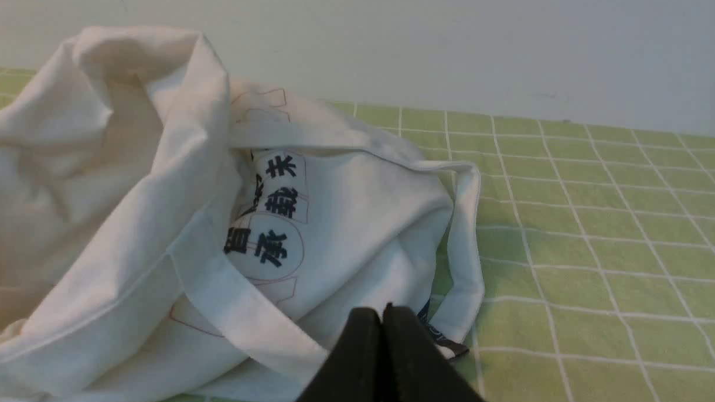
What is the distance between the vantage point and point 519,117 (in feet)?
1.874

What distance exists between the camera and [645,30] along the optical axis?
502mm

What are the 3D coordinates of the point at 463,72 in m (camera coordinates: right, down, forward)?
(0.107, -0.130, 0.542)

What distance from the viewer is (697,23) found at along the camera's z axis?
0.494m

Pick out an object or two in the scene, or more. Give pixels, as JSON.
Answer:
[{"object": "bag", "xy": [155, 222]}]

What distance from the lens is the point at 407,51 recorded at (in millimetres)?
532

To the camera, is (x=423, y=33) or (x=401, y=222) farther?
(x=423, y=33)

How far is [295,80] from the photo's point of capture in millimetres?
560

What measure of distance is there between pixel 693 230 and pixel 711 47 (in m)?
0.190

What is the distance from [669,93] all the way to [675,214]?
152 mm

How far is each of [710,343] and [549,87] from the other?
11.42 inches

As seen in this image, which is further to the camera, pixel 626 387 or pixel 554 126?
pixel 554 126

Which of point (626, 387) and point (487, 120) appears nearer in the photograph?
point (626, 387)

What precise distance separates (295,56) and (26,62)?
28.9cm

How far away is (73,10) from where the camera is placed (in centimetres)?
52.6

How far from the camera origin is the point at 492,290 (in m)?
0.366

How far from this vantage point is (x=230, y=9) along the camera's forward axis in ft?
1.693

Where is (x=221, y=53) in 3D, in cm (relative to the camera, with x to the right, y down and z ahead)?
(-13.9, -15.1, 54.5)
